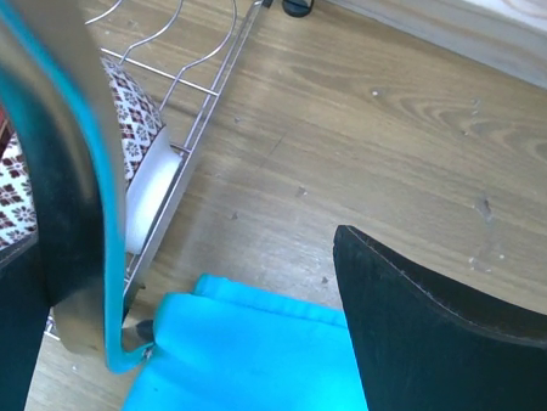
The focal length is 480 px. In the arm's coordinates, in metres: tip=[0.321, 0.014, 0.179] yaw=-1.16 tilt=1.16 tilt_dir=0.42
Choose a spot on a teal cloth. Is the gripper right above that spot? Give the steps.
Teal cloth: at (248, 379)
Going straight down, the gripper lands at: (212, 273)
Gap right in the picture ~ 0.019 m
Gap up in the picture ~ -0.055 m
Picture right, in the arm's axes = (cos(yaw), sin(yaw)) = (cos(-1.16), sin(-1.16)) = (0.399, -0.917)
Picture up, in the arm's axes = (-sin(yaw), cos(yaw)) = (0.917, 0.399)
Move = gap right * picture right + gap up * picture up = 0.019 * (0.399, -0.917) + (-0.055) * (0.917, 0.399) = (-0.043, -0.039) m
Target = tip + move = (0.321, 0.014) + (-0.043, -0.039) = (0.278, -0.025) m
Distance to move = sqrt((-0.043)**2 + (-0.039)**2) = 0.058 m
Lined up (within 0.02 m)? 0.058 >= 0.02, so no
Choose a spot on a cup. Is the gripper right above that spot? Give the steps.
Cup: at (153, 163)
Going straight down, the gripper lands at: (212, 273)
Gap right in the picture ~ -0.024 m
Gap up in the picture ~ 0.045 m
Picture right, in the arm's axes = (cos(yaw), sin(yaw)) = (cos(-1.16), sin(-1.16)) = (0.399, -0.917)
Picture up, in the arm's axes = (-sin(yaw), cos(yaw)) = (0.917, 0.399)
Move = gap right * picture right + gap up * picture up = -0.024 * (0.399, -0.917) + 0.045 * (0.917, 0.399) = (0.032, 0.040) m
Target = tip + move = (0.321, 0.014) + (0.032, 0.040) = (0.353, 0.054) m
Distance to move = sqrt(0.032**2 + 0.040**2) = 0.051 m
Lined up (within 0.02 m)? 0.051 >= 0.02, so no
